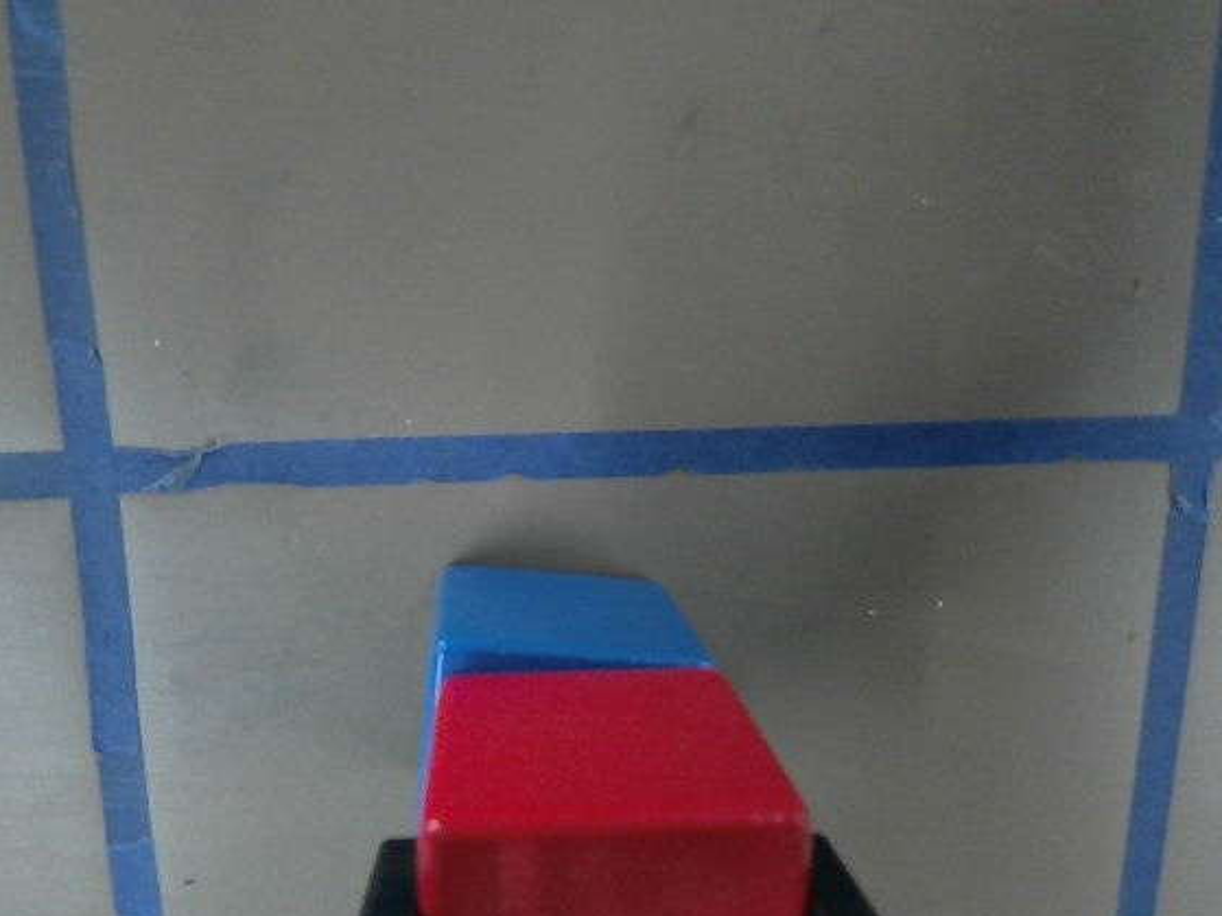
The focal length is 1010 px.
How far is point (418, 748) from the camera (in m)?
0.225
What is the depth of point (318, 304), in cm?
20.3
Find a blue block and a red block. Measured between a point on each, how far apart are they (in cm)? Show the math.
Blue block: at (506, 621), depth ≈ 18.4 cm
Red block: at (613, 862), depth ≈ 12.5 cm
Gap across the image ≈ 2.8 cm
Depth gap = 18.4 − 12.5 = 5.9 cm
Distance = √(gap across the image² + depth gap²) = √(2.8² + 5.9²) = 6.5 cm
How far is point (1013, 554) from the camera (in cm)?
22.4
